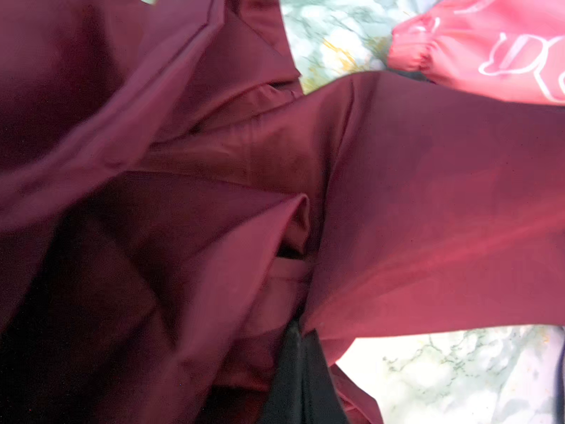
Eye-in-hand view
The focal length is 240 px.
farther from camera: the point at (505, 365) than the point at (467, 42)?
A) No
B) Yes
B)
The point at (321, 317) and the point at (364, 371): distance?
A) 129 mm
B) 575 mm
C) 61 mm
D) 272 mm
A)
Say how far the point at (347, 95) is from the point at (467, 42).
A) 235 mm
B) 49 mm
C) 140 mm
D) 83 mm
D)
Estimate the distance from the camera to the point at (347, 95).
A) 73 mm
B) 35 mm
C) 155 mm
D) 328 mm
C)
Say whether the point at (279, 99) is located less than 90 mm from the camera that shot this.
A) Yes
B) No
B)
